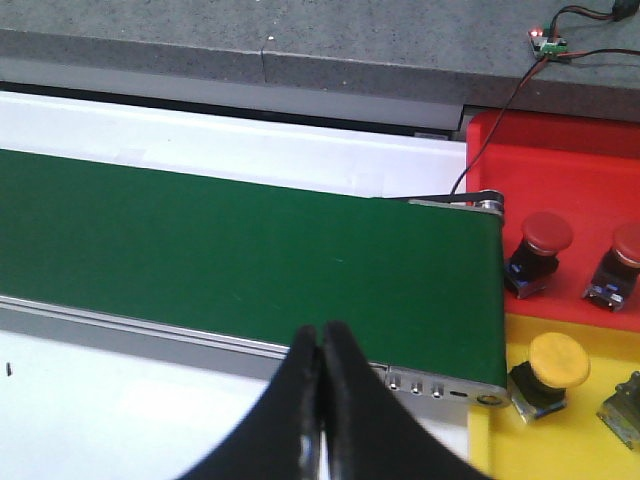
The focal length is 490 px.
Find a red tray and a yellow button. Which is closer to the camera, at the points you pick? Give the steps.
Red tray: pixel (570, 167), depth ≈ 53.3 cm
Yellow button: pixel (558, 359), depth ≈ 32.1 cm
Compare the depths: 32.1 < 53.3
Closer to the camera: yellow button
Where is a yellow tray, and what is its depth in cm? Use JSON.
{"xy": [570, 444], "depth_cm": 35.8}
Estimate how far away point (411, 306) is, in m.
0.358
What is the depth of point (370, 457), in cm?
6.4
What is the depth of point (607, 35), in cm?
52.4
